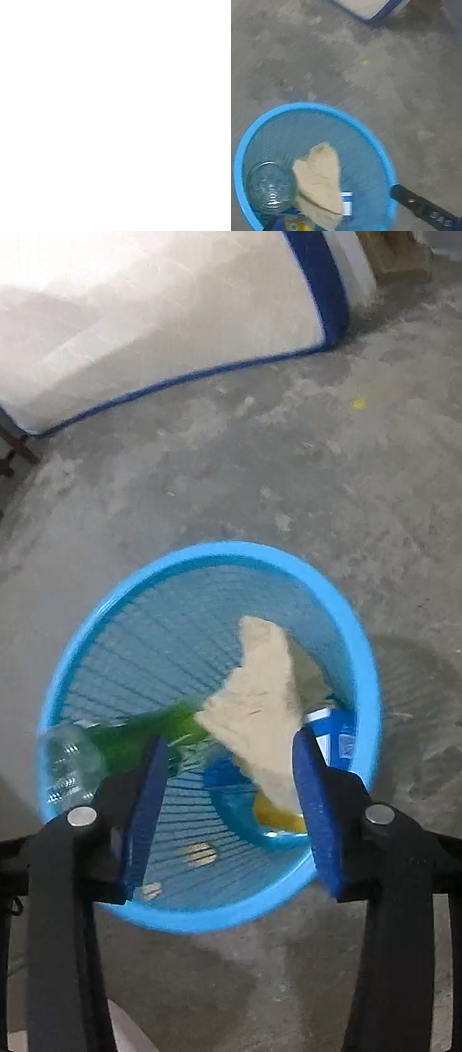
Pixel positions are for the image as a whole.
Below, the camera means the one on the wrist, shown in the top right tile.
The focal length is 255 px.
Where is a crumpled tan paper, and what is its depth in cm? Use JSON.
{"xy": [320, 178], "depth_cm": 44.3}
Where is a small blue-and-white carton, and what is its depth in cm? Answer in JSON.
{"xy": [347, 206], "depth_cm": 43.4}
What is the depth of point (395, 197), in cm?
28.7
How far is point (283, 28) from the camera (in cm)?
76.3
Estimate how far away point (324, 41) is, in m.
0.840
